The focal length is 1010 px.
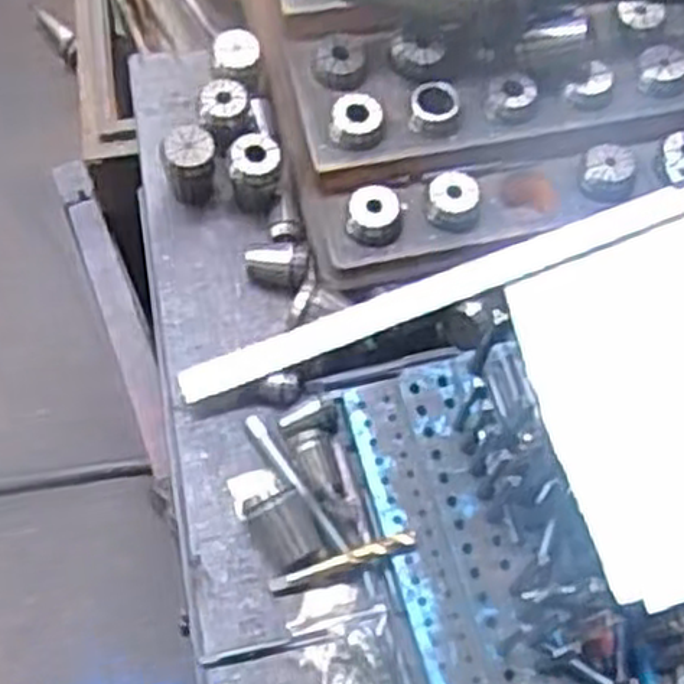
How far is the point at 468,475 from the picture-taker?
1.692ft

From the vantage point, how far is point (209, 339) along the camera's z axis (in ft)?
1.850

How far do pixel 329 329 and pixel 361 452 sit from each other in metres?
0.068

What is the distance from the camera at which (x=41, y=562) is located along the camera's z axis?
1.320 m

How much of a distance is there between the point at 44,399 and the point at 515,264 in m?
0.977

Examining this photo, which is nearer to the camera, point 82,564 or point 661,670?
point 661,670

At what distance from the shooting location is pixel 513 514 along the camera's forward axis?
19.76 inches

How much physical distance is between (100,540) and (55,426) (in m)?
0.166

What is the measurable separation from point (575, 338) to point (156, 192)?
0.256 meters

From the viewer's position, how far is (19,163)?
5.089 ft

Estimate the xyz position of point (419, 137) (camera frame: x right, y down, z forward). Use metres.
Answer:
(0.043, -0.112, 0.574)

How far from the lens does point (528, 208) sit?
57.8 cm

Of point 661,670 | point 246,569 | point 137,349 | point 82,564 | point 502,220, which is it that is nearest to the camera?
point 661,670

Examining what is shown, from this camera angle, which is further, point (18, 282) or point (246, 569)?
point (18, 282)

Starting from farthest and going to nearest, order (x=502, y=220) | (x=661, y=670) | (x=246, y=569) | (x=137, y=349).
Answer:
1. (x=137, y=349)
2. (x=502, y=220)
3. (x=246, y=569)
4. (x=661, y=670)

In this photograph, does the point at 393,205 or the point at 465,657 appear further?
the point at 393,205

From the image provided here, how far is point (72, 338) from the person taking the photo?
1.427 meters

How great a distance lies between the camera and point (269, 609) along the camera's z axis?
19.86 inches

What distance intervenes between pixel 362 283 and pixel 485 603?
0.613 ft

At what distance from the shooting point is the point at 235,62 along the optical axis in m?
0.609

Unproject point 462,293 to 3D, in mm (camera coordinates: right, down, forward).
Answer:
(65, -25, 550)

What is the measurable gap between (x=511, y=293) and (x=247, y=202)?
6.47 inches

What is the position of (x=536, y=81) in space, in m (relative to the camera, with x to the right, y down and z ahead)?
(0.108, -0.144, 0.583)
